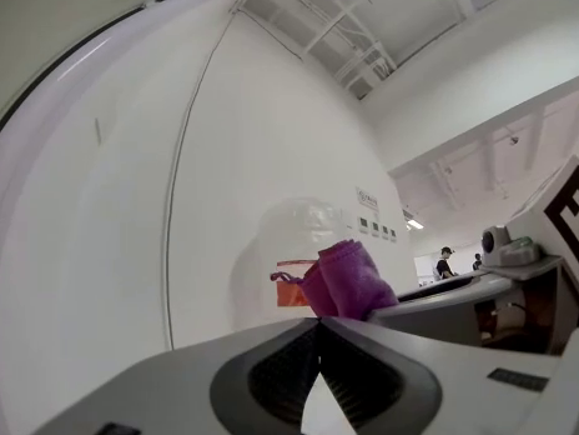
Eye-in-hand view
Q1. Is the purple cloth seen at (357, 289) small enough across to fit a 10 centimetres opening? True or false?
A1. True.

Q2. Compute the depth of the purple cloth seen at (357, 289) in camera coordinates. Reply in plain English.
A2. About 13.0 centimetres.

